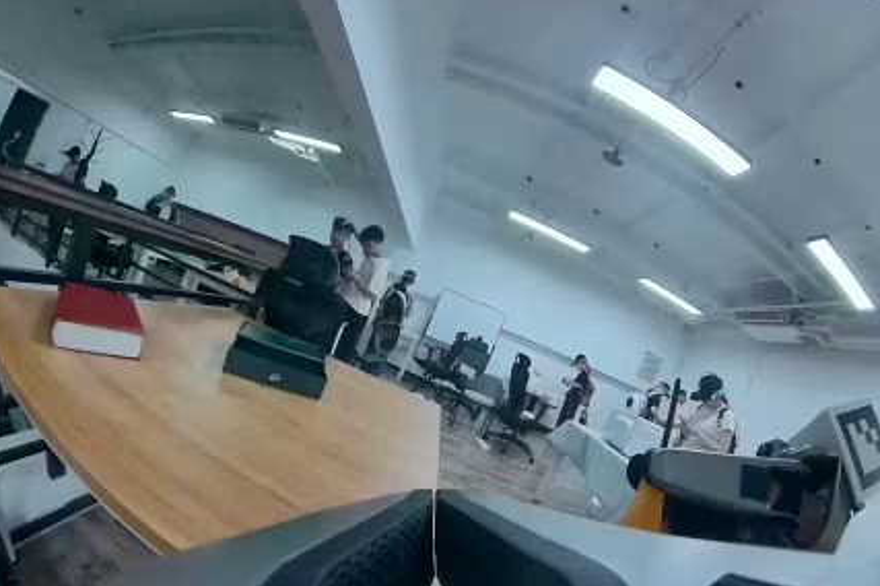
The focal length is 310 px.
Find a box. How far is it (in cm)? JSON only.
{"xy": [281, 372], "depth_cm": 66.1}
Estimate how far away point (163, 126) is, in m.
3.87
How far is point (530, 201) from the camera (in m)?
4.32
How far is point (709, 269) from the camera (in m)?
3.69
